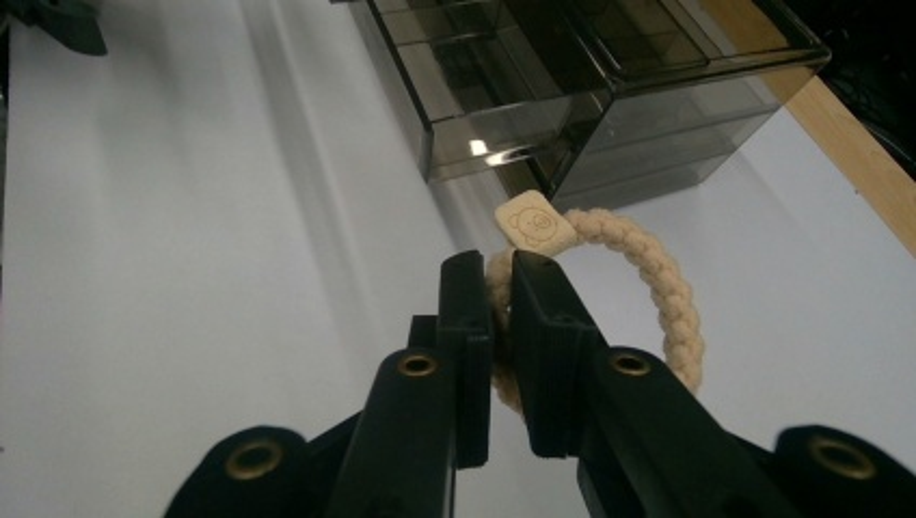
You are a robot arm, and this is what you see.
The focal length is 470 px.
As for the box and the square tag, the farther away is the box.
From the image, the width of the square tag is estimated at 0.014 metres.
